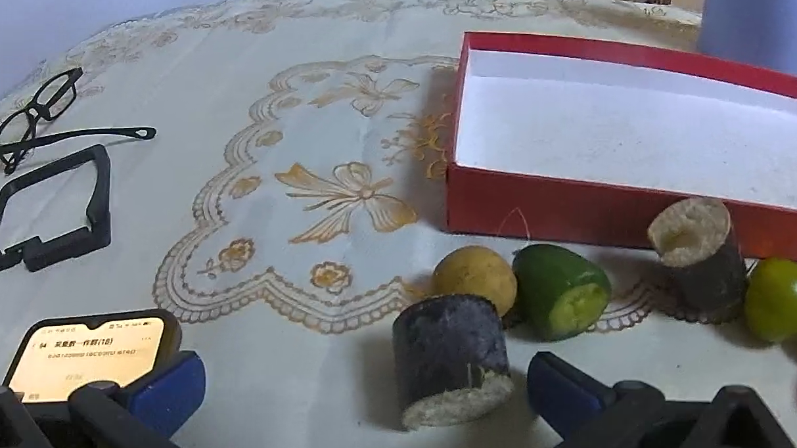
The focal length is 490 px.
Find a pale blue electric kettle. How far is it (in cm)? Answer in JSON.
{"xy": [751, 14], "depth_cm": 31.9}
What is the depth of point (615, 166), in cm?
24.3
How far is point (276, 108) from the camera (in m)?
0.330
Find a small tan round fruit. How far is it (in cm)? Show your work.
Location: (474, 269)
Edge pixels: (438, 263), (516, 288)
Size in the image = √((516 - 438)² + (288 - 263)²) = 82 px
True size ≈ 2.9 cm
Depth = focal length · true size / size in the image = 490 · 2.9 / 82 = 17.3 cm
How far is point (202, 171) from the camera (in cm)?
27.5
